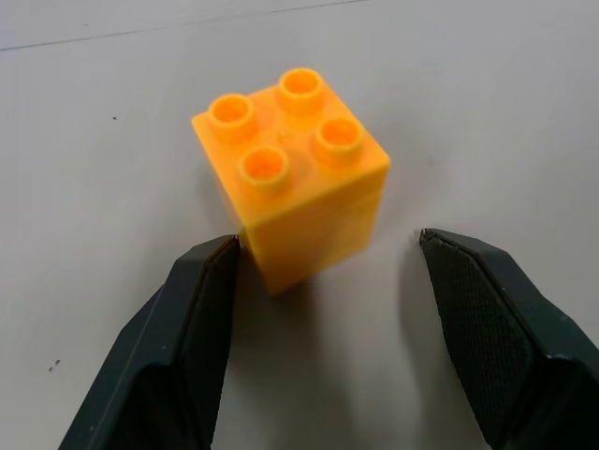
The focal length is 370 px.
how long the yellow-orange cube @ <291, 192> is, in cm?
Somewhere around 4.7 centimetres.
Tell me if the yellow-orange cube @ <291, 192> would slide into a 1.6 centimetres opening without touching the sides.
no
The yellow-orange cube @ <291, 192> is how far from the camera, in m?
The yellow-orange cube @ <291, 192> sits about 0.074 metres away.
